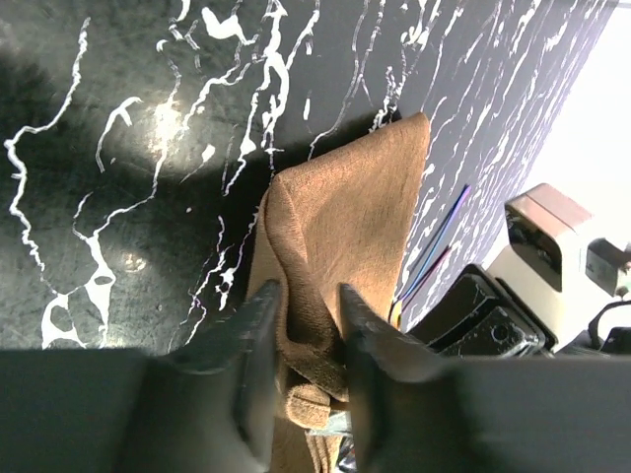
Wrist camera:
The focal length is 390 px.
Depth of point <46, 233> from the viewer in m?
0.127 m.
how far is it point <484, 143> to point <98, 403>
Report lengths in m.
0.464 m.
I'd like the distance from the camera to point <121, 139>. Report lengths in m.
0.132 m.
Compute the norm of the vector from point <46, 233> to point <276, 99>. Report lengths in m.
0.107 m.
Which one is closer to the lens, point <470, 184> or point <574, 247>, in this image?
Point <574, 247>.
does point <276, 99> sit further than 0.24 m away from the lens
No.
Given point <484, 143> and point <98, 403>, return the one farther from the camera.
Point <484, 143>.
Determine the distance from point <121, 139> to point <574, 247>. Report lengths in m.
0.188 m.
